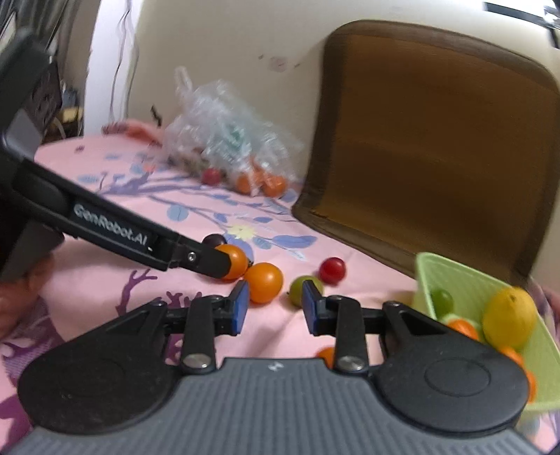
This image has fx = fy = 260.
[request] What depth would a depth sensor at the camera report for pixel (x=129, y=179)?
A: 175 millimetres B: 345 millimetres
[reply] B: 345 millimetres
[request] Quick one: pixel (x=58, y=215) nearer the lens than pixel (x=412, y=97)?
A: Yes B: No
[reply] A: Yes
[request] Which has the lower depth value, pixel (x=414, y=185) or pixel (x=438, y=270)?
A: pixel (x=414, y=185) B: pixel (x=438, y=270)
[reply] B: pixel (x=438, y=270)
